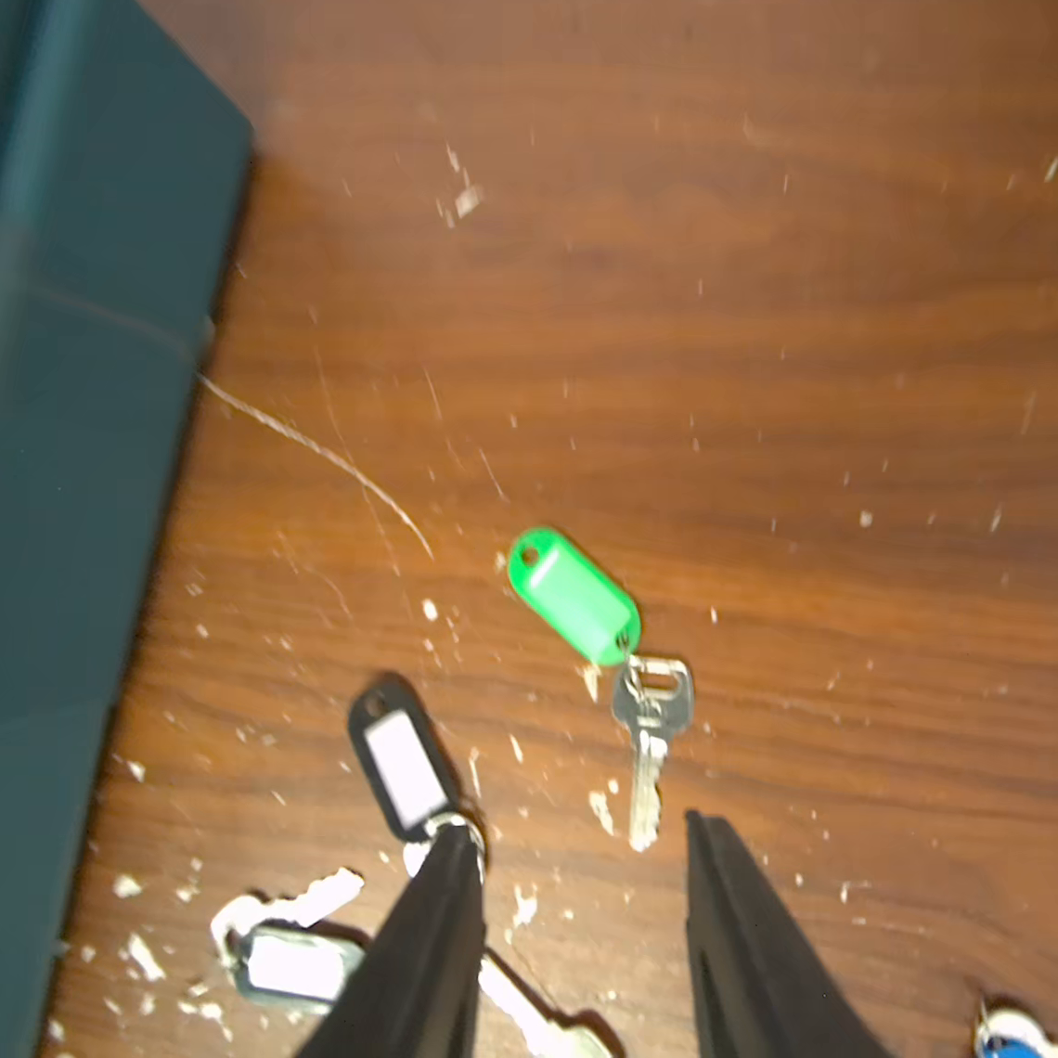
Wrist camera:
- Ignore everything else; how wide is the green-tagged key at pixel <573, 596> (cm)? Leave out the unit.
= 2.3
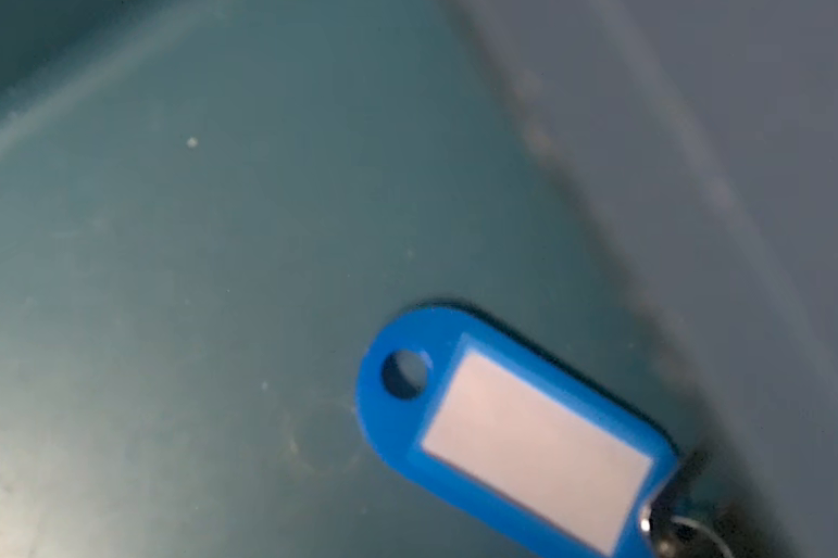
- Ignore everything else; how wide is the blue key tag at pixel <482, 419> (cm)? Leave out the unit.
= 2.2
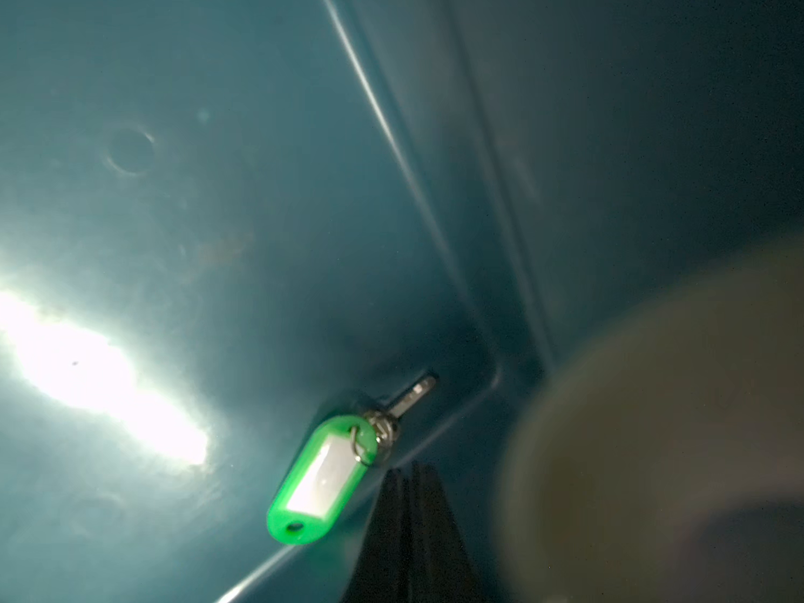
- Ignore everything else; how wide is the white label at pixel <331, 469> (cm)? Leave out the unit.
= 1.3
